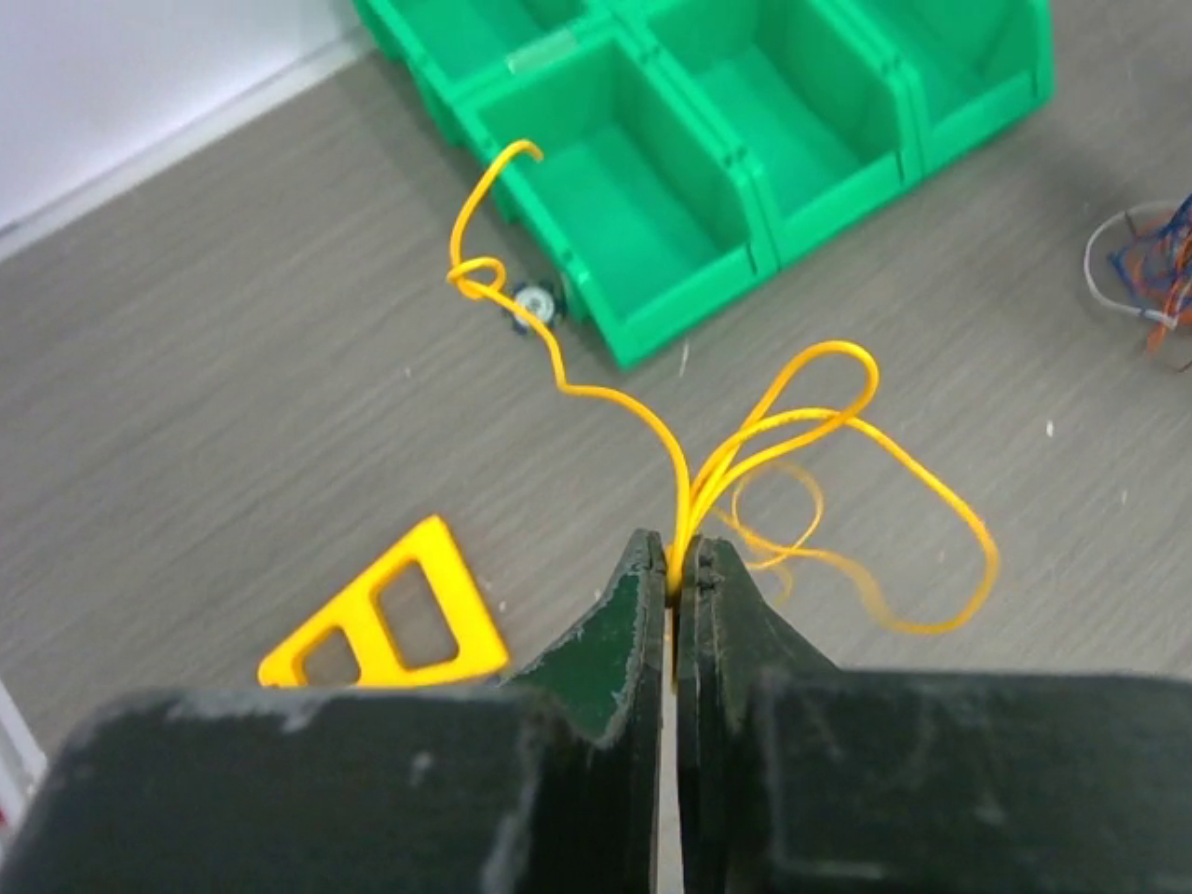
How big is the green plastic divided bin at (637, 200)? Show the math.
True size: about 18.2 cm
Edge pixels: (553, 59), (703, 317)
Size in the image = sqrt((703 - 553)^2 + (317 - 59)^2) = 298 px
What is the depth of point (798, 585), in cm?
48.4
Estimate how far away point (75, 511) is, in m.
0.480
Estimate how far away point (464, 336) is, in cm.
52.2
